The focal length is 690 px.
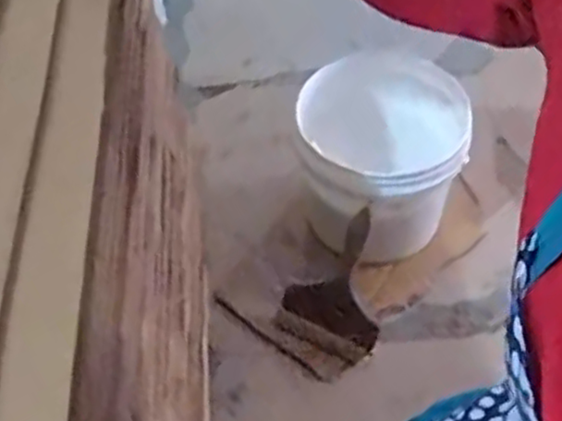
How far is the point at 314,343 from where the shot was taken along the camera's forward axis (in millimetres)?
883

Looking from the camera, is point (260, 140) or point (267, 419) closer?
point (267, 419)

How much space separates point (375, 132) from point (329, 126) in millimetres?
56

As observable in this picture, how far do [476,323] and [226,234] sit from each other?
1.240ft

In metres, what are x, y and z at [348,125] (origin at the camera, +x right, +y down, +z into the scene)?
(0.080, -0.102, 0.825)

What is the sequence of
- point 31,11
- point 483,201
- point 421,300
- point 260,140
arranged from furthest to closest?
1. point 260,140
2. point 483,201
3. point 421,300
4. point 31,11

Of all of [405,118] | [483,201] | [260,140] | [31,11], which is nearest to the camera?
[31,11]

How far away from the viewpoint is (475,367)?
2.764ft

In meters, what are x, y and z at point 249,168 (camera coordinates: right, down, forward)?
(-0.050, -0.066, 1.087)

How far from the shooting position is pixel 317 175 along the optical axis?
36.11 inches

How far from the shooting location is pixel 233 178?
3.530ft

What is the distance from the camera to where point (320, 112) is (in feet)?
2.750

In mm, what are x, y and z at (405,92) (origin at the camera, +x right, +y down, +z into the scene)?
(154, -146, 850)

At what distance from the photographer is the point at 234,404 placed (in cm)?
85.4

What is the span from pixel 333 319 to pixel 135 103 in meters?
0.463

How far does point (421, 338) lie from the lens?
87.2 cm

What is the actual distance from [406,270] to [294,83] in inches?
16.52

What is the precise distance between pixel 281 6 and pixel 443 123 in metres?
0.531

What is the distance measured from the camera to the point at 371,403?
0.846 metres

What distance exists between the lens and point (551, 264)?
0.300m

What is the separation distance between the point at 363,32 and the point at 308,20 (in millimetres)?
101

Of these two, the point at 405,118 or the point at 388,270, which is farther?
the point at 388,270

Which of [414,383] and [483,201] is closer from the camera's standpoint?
[414,383]
